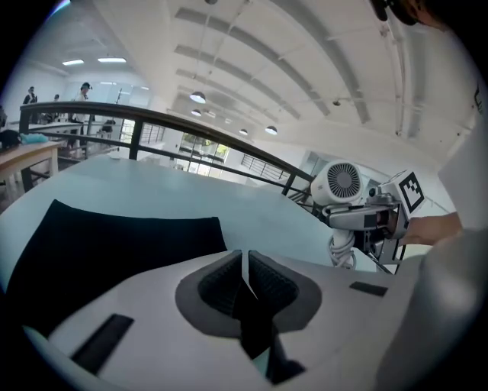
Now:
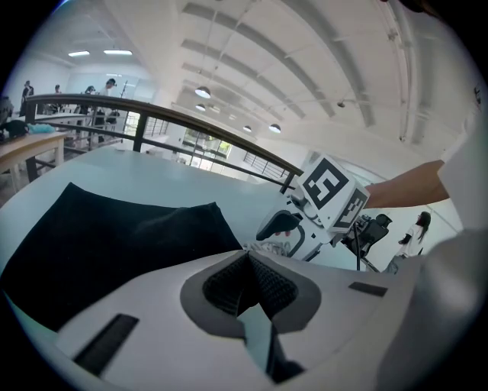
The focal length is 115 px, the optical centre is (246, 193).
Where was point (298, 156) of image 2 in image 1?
[296, 157]
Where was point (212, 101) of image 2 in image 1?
[207, 106]
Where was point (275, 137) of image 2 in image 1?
[272, 138]
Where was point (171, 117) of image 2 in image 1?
[167, 122]
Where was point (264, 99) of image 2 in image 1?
[259, 102]
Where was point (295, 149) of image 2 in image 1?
[292, 150]
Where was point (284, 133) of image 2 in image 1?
[281, 134]
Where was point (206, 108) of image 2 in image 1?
[201, 113]
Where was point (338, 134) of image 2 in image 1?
[335, 133]
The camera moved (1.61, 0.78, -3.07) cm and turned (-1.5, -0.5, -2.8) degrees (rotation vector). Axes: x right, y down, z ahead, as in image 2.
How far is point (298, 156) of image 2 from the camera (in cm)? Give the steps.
Same point in image 1: (296, 157)
Lens distortion: small
With the camera's turn undone = (296, 157) rotated by (1.5, 0.5, 2.8) degrees = (299, 156)
Parallax in x = 299 - 298 = 1 px, too small to triangulate
Depth by eye: about 487.5 cm
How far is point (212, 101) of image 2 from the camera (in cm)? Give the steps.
Same point in image 1: (207, 106)
Lens distortion: too large to triangulate
Depth by eye: about 510.1 cm
